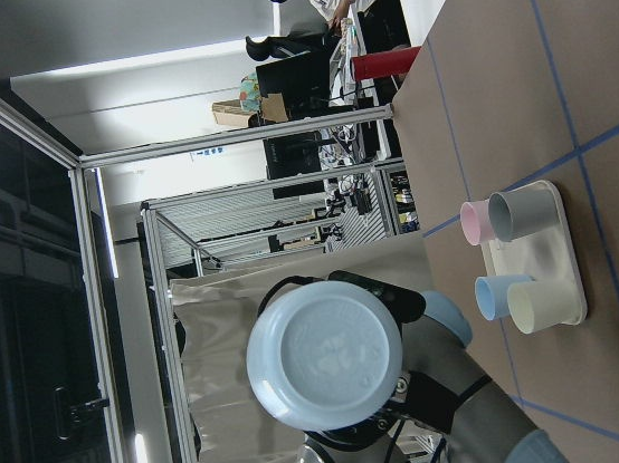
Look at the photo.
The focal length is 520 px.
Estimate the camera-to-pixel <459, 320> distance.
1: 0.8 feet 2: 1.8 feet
2
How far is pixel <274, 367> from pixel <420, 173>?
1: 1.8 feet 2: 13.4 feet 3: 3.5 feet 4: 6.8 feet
3
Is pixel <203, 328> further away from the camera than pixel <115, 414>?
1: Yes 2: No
1
